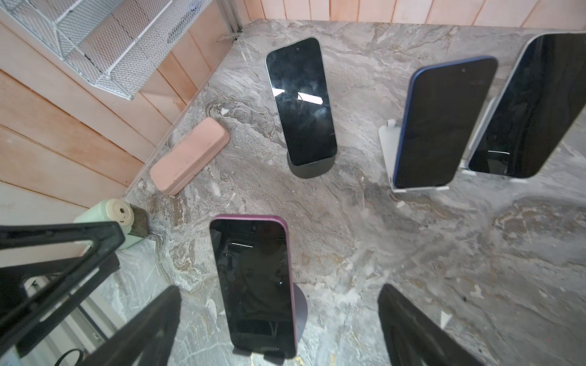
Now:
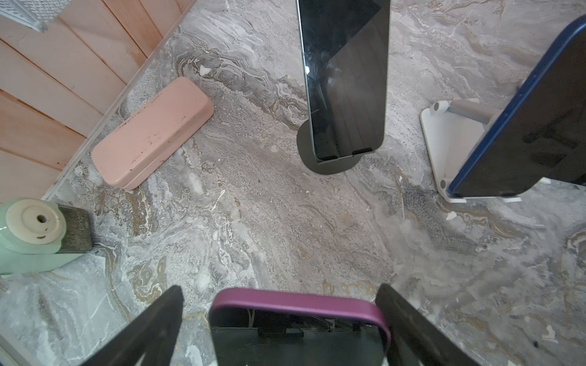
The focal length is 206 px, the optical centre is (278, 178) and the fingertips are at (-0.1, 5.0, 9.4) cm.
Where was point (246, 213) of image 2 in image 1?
[250, 208]
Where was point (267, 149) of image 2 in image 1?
[265, 163]
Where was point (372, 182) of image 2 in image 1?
[341, 182]
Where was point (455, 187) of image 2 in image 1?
[394, 180]
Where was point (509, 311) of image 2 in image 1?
[443, 274]
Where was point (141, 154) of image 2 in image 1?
[180, 170]
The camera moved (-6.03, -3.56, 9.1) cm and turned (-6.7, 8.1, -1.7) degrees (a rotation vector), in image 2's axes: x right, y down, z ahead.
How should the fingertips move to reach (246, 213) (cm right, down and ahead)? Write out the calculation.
In image 1: (250, 208)
Lens distortion: small
With the camera's turn undone = (250, 208) rotated by (6.7, -8.1, 1.7) degrees = (219, 183)
Disparity in y = 183 − 213 = -30 px
Pixels from centre = 183 − 178 = 5 px
Depth = (focal length × move down − pixels from centre × move ahead) ÷ disparity = (206 × (-3.56) − 5 × 9.1) ÷ (-30) = (-733.36 − 45.5) ÷ (-30) = -778.86 ÷ (-30) = 26.0 cm
Right of the camera ≈ -4.0 cm
Down from the camera ≈ 4.1 cm
Offset = (right, down, depth) − fingertips = (-4.0, 4.1, 26.0) − (-0.1, 5.0, 9.4) = (-3.9, -0.9, 16.6) cm
Would closing now pinch that exact spot? no
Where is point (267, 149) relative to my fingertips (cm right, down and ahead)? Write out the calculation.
In image 1: (265, 163)
Lens distortion: small
With the camera's turn undone = (265, 163) rotated by (6.7, -8.1, 1.7) degrees = (236, 137)
Disparity in x = 236 − 267 = -31 px
Pixels from centre = 236 − 278 = -42 px
Depth = (focal length × move right − pixels from centre × move ahead) ÷ disparity = (206 × (-6.03) − (-42) × 9.1) ÷ (-31) = (-1242.18 − (-382.2)) ÷ (-31) = -859.98 ÷ (-31) = 27.7 cm
Right of the camera ≈ -1.6 cm
Down from the camera ≈ -3.7 cm
Offset = (right, down, depth) − fingertips = (-1.6, -3.7, 27.7) − (-0.1, 5.0, 9.4) = (-1.5, -8.7, 18.3) cm
Would closing now pinch that exact spot? no
